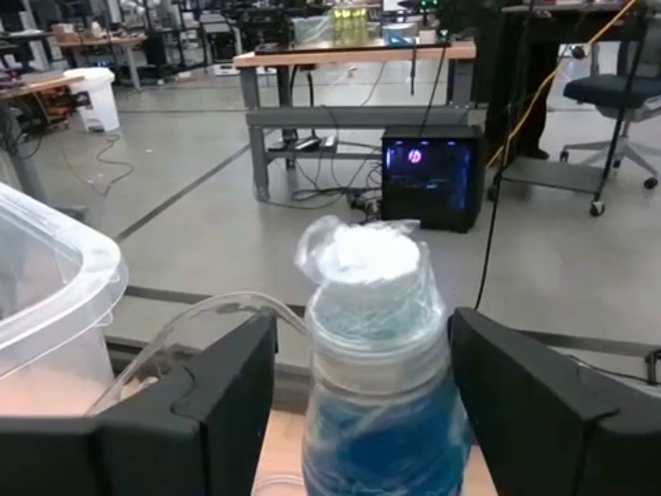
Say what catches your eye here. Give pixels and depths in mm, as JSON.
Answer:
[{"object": "small blue bottle", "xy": [378, 360], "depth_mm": 97}]

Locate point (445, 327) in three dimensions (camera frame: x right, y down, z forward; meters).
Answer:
(0.027, 0.019, 0.106)

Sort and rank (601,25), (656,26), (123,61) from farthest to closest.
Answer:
(123,61)
(656,26)
(601,25)

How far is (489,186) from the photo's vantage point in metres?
2.64

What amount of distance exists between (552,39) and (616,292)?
47.73 inches

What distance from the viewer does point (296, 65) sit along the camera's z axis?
2.26 metres

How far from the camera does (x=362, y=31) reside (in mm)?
2378

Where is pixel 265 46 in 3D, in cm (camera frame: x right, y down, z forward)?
(-36.4, -111.8, 246.0)

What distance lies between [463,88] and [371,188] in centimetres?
74.0

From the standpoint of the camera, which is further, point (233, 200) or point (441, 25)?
point (233, 200)

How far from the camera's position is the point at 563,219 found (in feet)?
7.87

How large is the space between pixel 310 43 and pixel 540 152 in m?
1.60

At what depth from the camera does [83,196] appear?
2904 millimetres

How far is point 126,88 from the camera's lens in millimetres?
5765

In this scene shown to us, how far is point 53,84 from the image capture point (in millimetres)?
2431

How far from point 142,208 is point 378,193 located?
4.717 feet

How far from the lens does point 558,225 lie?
2.35m

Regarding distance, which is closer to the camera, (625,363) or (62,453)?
(62,453)
